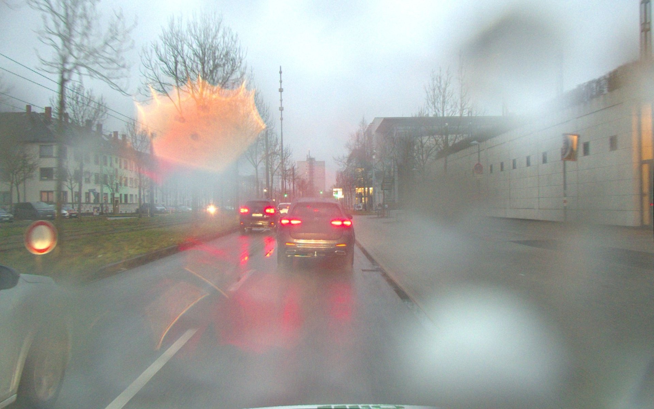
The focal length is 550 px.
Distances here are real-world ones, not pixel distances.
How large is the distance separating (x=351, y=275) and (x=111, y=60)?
7259 millimetres

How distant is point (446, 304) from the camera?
8006mm

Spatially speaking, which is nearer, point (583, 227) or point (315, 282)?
point (315, 282)

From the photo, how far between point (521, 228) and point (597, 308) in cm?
1842

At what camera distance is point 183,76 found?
2300 centimetres

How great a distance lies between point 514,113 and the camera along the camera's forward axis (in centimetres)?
3067

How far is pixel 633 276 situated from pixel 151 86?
19973 mm

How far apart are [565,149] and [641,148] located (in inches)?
203

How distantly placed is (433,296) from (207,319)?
370 centimetres

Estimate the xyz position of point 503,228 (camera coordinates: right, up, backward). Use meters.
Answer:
(7.85, -1.19, -25.13)

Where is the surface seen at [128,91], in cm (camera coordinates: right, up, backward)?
(-513, 263, -1381)

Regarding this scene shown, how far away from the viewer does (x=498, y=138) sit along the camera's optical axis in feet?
126

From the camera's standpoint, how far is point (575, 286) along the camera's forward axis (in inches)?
357

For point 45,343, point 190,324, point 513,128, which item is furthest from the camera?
point 513,128

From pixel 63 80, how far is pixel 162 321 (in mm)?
7983

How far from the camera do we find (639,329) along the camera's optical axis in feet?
20.4

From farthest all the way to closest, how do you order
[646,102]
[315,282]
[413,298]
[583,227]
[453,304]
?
[583,227] → [646,102] → [315,282] → [413,298] → [453,304]

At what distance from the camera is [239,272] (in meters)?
12.3

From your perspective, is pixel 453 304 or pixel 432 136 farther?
pixel 432 136

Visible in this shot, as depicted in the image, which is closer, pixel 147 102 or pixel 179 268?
pixel 179 268

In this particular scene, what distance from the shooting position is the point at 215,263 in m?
13.6

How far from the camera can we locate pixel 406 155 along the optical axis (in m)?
37.9

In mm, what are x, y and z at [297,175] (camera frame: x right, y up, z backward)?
(-773, 547, -12320)
